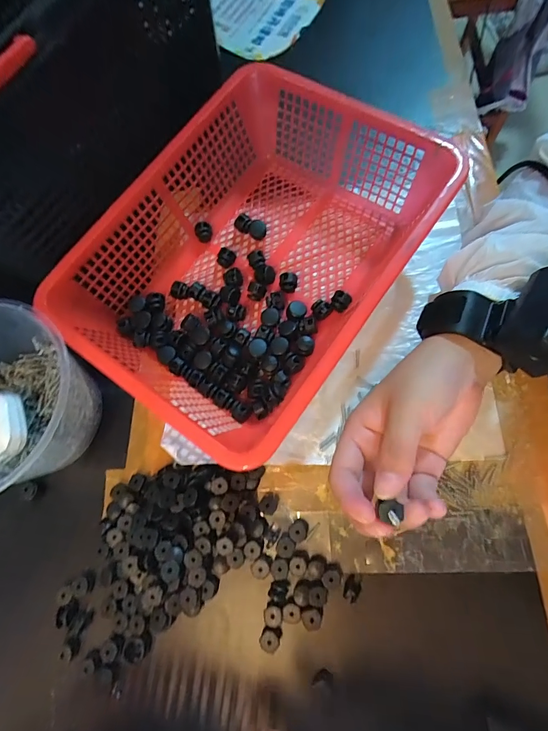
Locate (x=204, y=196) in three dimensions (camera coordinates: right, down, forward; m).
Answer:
(-0.068, -0.166, 0.359)

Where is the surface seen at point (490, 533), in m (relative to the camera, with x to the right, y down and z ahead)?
(0.161, 0.125, 0.272)

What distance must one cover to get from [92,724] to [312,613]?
7.23 inches

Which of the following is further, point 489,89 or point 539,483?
point 489,89

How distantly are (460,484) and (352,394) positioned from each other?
0.106m

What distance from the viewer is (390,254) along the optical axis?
0.341 meters

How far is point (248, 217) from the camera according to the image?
1.196ft

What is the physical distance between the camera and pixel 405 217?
1.134 ft

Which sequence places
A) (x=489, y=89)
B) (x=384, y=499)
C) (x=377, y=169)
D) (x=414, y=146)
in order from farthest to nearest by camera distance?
(x=489, y=89), (x=377, y=169), (x=414, y=146), (x=384, y=499)

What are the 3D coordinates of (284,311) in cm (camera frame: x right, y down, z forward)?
(1.0, -4.8, 32.9)

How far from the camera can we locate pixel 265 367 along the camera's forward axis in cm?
30.9

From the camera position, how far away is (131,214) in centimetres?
30.9

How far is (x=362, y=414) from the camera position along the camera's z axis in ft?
0.797

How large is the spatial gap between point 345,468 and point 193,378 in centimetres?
15.3

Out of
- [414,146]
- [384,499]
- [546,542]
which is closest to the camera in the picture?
[384,499]

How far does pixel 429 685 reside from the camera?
254 mm

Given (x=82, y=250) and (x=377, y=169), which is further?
(x=377, y=169)

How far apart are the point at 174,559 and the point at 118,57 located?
1.614ft

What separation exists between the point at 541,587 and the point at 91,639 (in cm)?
33.4

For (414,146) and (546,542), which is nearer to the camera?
(546,542)

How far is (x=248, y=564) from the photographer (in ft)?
0.903

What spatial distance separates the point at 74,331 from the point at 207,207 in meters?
0.182

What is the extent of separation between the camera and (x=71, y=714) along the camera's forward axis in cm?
26.8
